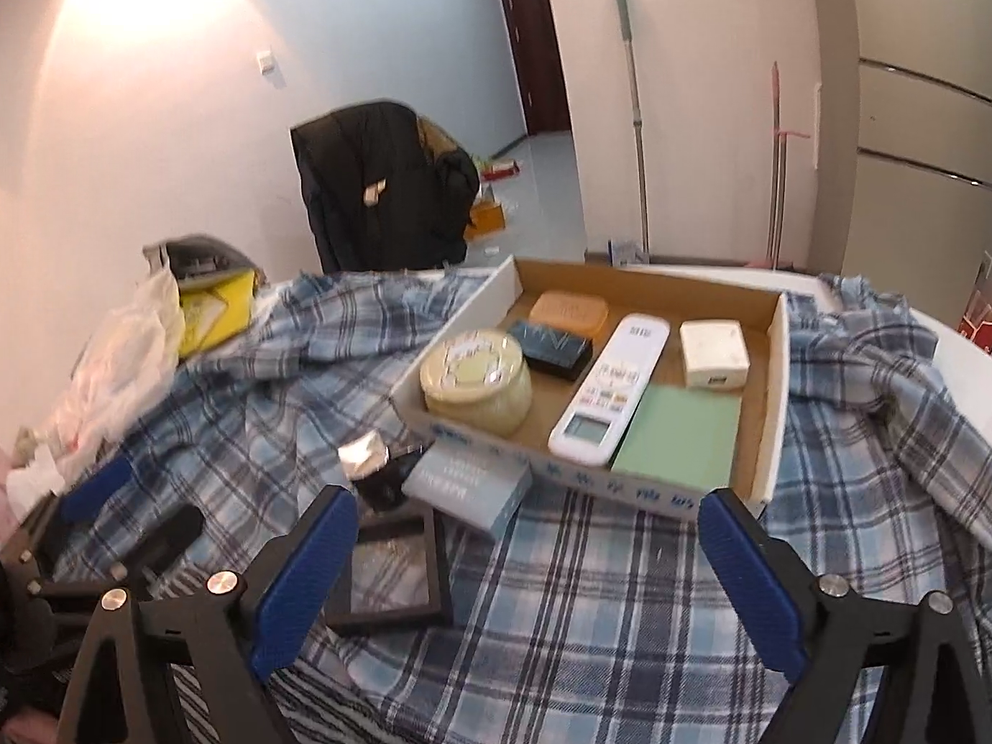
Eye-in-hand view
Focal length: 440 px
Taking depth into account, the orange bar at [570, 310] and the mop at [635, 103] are 136 cm apart.
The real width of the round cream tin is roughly 8 cm.
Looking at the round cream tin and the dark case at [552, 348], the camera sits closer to the round cream tin.
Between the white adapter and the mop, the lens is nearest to the white adapter.
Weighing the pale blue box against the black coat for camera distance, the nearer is the pale blue box.
